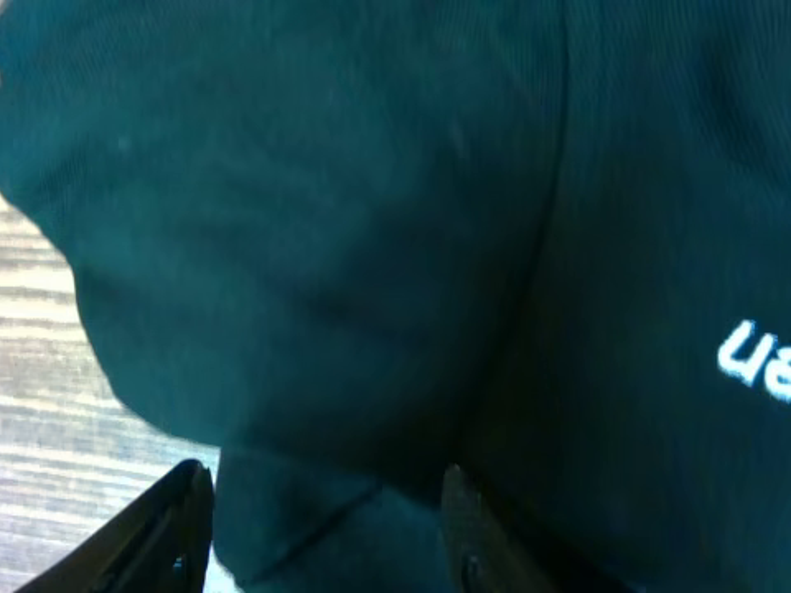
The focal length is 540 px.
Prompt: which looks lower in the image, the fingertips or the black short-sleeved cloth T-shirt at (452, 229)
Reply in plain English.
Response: The fingertips are lower in the image.

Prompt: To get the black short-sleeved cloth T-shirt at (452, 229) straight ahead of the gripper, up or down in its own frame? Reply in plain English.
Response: In the end effector's frame, the vertical direction toward the black short-sleeved cloth T-shirt at (452, 229) is up.

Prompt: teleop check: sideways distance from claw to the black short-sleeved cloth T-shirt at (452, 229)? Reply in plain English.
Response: Roughly 1.3 inches right for the black short-sleeved cloth T-shirt.

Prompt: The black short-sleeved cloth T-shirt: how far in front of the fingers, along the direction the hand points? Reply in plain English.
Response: About 2.4 inches, forward only.

